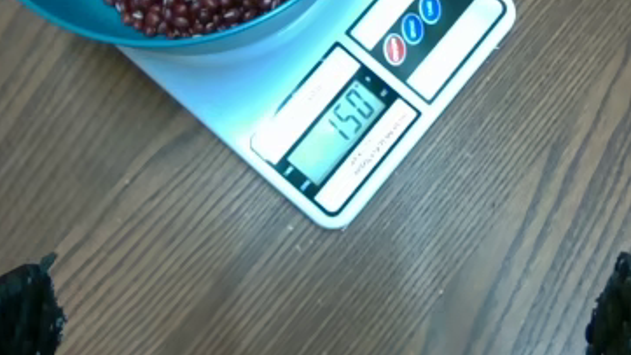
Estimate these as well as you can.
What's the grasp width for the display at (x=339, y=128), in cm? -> 2.0 centimeters
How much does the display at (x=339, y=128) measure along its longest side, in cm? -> 5.2 centimeters
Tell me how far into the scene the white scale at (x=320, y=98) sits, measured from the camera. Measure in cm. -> 28.1 centimeters
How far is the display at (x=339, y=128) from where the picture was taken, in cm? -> 27.9 centimeters
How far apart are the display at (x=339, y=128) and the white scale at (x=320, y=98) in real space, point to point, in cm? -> 1.7 centimeters
